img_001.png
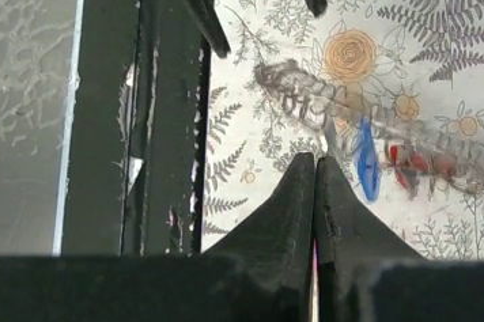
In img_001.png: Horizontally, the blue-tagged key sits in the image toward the right.
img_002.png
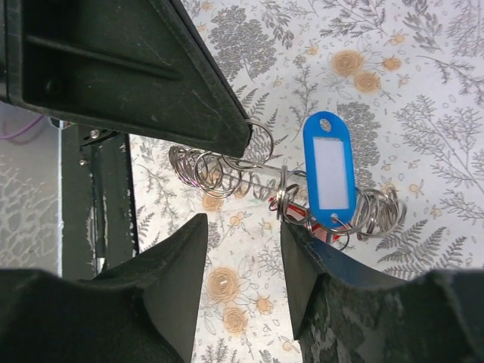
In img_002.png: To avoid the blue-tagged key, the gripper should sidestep left.
